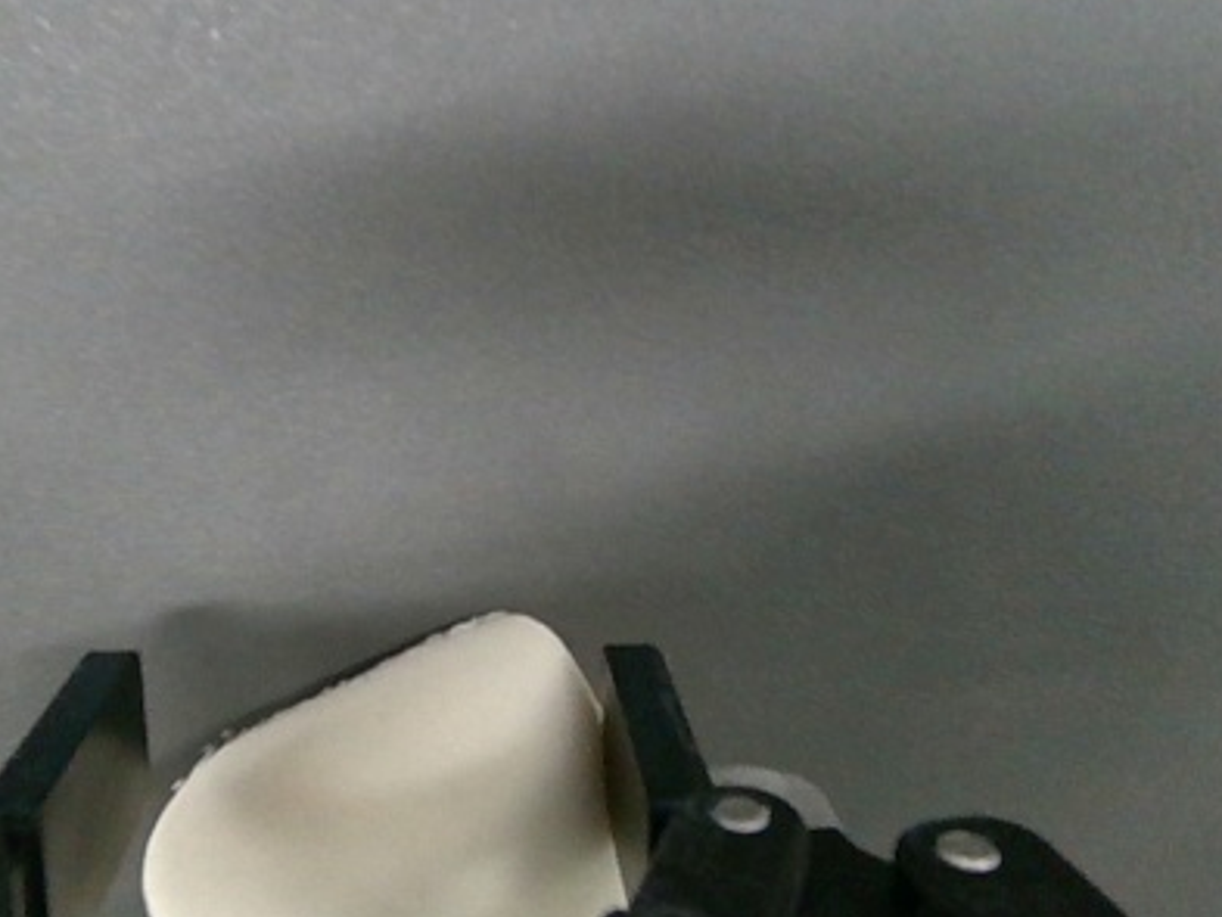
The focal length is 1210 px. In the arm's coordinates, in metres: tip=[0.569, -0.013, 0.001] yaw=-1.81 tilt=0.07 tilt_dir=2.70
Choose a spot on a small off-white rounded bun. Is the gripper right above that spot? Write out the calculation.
Small off-white rounded bun: pixel (390, 862)
Going straight down, the gripper lands at: (375, 757)
Gap right in the image: about 0.003 m
Gap up in the image: about 0.003 m
Image right, in the arm's axes = (cos(yaw), sin(yaw)) = (cos(-1.81), sin(-1.81)) = (-0.237, -0.972)
Image up, in the arm's axes = (-sin(yaw), cos(yaw)) = (0.972, -0.237)
Move = gap right * image right + gap up * image up = 0.003 * (-0.237, -0.972) + 0.003 * (0.972, -0.237) = (0.002, -0.004) m
Goal = tip + move = (0.569, -0.013) + (0.002, -0.004) = (0.571, -0.017) m
Length of the move = sqrt(0.002^2 + (-0.004)^2) = 0.004 m
Lined up (within 0.02 m)? 0.004 < 0.02, so yes
